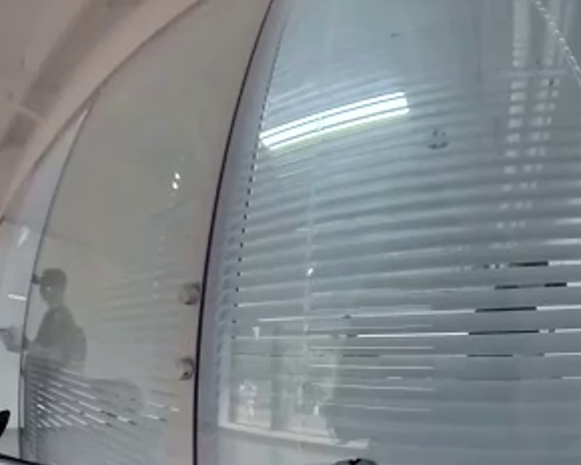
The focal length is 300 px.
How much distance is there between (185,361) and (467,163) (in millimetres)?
454

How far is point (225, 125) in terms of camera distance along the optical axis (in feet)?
1.90

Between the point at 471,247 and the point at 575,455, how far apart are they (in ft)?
0.73

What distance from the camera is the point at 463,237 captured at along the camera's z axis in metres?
0.28

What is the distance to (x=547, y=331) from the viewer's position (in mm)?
196

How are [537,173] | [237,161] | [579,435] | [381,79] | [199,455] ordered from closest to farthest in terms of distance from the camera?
[579,435], [537,173], [199,455], [381,79], [237,161]

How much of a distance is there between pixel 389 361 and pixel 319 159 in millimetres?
283

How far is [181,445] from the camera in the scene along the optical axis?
0.36 metres

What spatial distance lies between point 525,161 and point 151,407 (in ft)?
2.04

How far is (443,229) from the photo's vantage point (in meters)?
0.29

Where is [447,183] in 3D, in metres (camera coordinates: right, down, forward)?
(0.170, -0.061, 0.310)

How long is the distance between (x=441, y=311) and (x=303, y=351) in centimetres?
16.0

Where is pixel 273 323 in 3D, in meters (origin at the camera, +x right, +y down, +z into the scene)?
(-0.023, 0.109, 0.360)

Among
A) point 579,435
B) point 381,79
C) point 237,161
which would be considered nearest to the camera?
point 579,435

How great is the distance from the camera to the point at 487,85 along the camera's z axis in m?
0.34

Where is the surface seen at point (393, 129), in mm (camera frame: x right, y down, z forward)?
(127, -138, 380)

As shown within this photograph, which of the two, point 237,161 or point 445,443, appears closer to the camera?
point 445,443

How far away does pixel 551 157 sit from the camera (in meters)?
0.26

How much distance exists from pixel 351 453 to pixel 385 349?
116 millimetres

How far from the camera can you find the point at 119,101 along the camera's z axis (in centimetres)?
112.7

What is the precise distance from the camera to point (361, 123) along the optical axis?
16.22 inches

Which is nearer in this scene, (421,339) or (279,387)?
(421,339)
